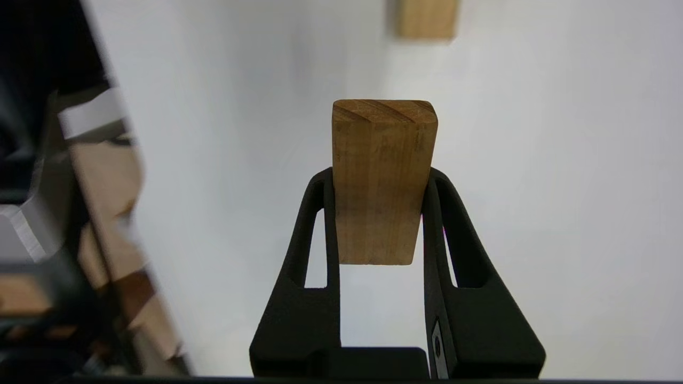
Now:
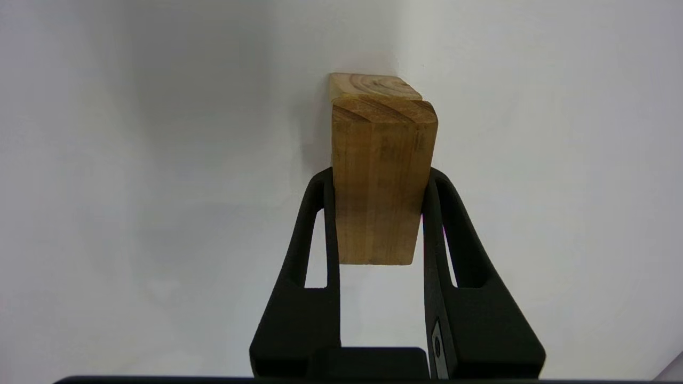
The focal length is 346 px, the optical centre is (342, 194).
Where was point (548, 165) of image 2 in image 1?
[602, 51]
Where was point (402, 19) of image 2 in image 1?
out of view
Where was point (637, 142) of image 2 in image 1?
out of view
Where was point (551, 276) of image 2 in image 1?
[615, 180]
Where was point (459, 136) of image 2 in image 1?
[507, 21]
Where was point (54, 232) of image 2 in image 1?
[184, 111]
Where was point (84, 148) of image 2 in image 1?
[207, 39]
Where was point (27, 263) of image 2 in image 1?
[166, 138]
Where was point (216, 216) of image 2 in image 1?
[300, 100]
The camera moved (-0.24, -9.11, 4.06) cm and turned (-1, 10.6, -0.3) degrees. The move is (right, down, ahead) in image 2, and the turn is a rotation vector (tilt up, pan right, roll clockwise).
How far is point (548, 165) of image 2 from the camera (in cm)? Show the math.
Match in image 1: (602, 51)
Lens distortion: small
Without the rotation = (602, 51) rotated by (1, -10.6, 0.3) degrees = (515, 61)
Parallax in y = 61 - 165 = -104 px
Pixels from centre = 61 - 194 = -133 px
Depth = (focal length · move down - pixels from centre · move ahead) / parallax = (346 · (-9.11) - (-133) · 4.06) / (-104) = (-3152.06 - (-539.98)) / (-104) = -2612.08 / (-104) = 25.1 cm
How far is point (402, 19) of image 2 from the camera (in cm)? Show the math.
Match in image 1: out of view, so can't triangulate
Depth ≈ 18.0 cm
